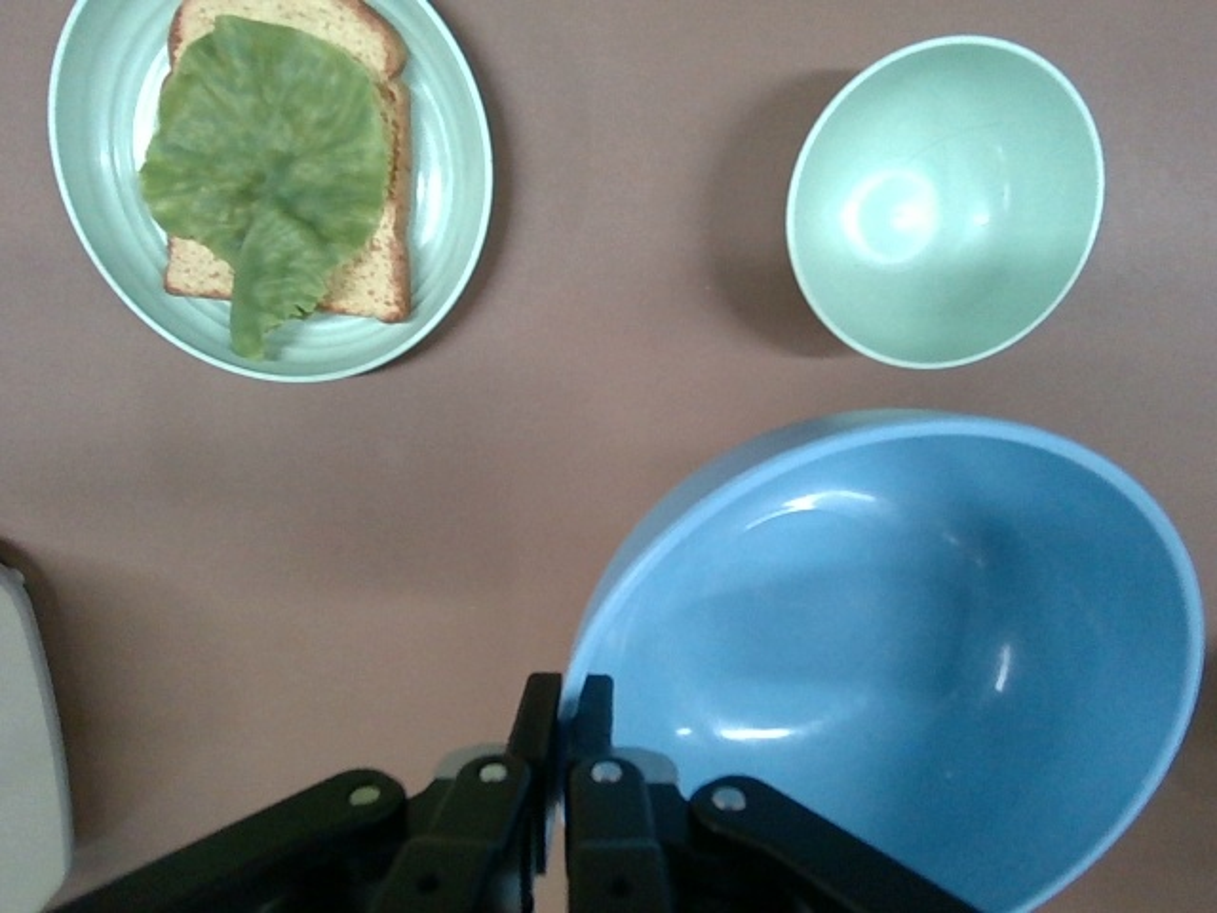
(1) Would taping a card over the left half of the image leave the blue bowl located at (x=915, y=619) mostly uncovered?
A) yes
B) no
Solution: A
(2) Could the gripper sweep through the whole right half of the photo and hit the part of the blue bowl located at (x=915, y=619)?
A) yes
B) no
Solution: A
